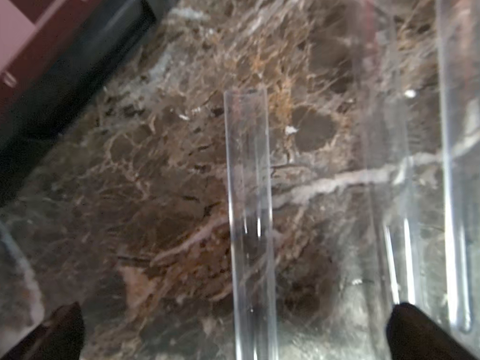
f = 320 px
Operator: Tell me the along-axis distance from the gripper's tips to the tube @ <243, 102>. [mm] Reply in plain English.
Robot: The forward distance from the fingertips along the approach axis to the tube @ <243, 102> is 50 millimetres.
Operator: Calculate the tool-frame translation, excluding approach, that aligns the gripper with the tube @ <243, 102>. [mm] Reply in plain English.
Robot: To line the gripper up with the tube @ <243, 102> in its own frame, it should move 5 millimetres to the right and 45 millimetres up.
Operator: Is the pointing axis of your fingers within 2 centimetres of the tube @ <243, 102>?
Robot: Nope
